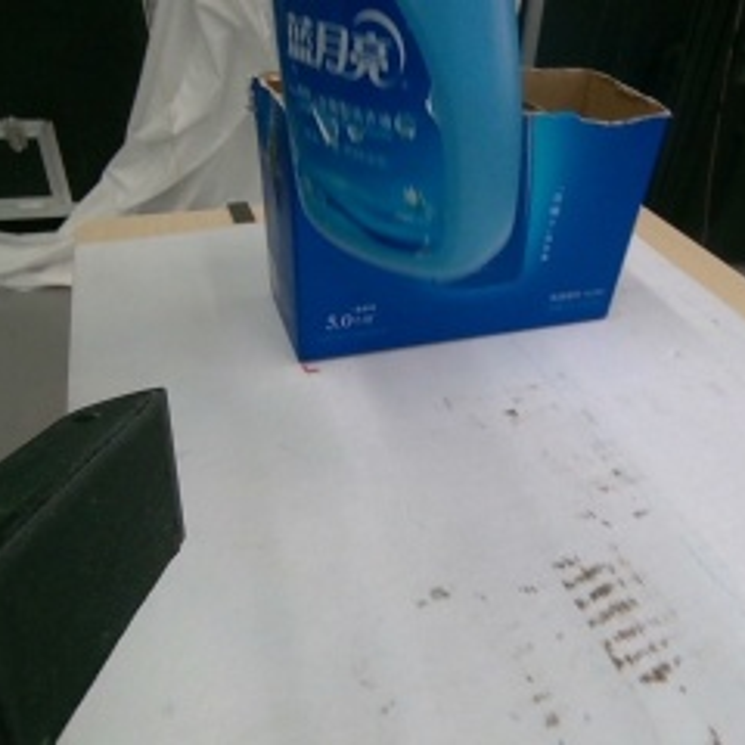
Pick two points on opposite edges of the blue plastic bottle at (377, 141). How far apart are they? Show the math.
True span ≈ 7.2 cm
Edge pixels: (293, 141), (519, 141)
Span in pixels = 519 - 293 = 226 px
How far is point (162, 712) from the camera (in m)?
0.265
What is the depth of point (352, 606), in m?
0.311
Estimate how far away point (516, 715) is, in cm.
27.7
